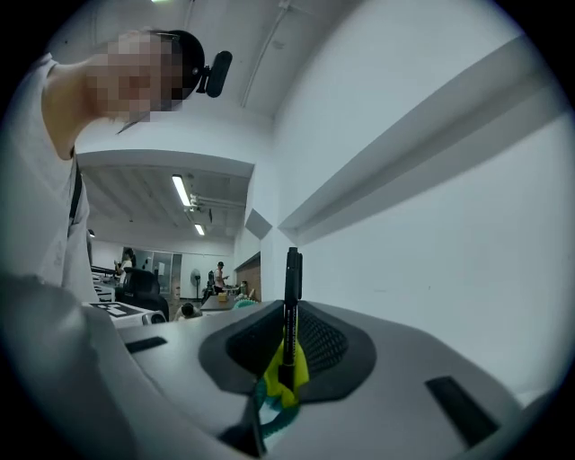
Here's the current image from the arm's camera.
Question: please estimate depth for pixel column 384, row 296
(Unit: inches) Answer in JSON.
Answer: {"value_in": 15.8}

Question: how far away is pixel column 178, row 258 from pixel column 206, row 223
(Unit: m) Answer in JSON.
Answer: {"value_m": 2.686}

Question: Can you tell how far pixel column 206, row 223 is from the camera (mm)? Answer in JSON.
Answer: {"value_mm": 4040}

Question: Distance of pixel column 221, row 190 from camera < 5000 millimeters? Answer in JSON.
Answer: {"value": true}

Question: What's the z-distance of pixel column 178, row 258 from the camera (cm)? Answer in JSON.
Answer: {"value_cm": 489.1}

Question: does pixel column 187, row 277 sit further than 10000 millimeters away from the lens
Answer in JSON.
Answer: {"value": false}

